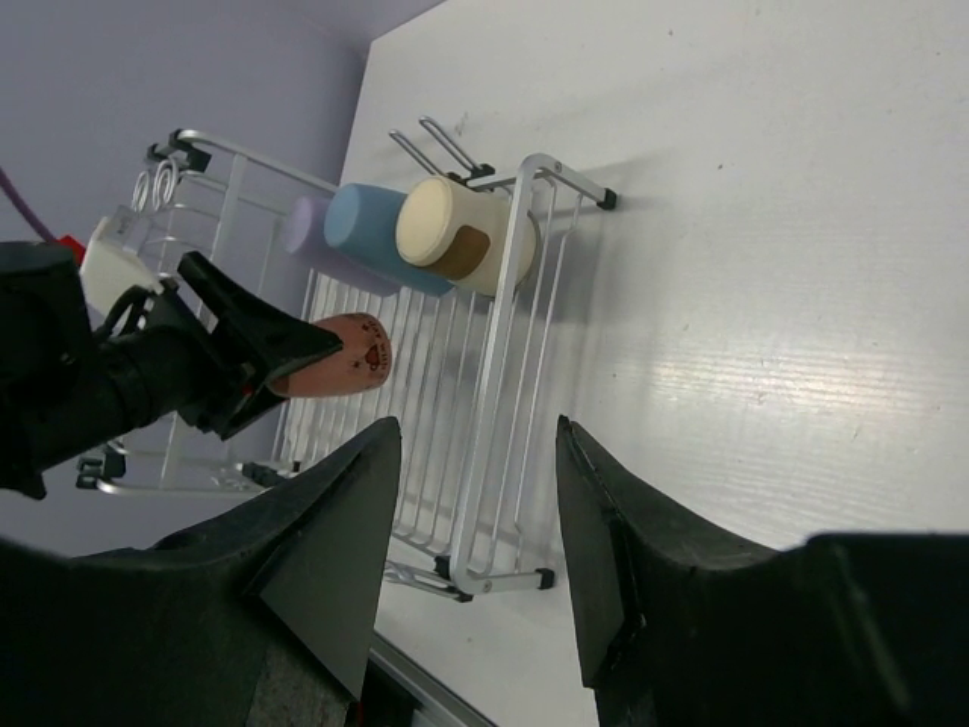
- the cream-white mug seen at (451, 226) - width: 0.08 m
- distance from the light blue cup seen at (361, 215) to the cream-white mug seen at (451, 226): 0.09 m
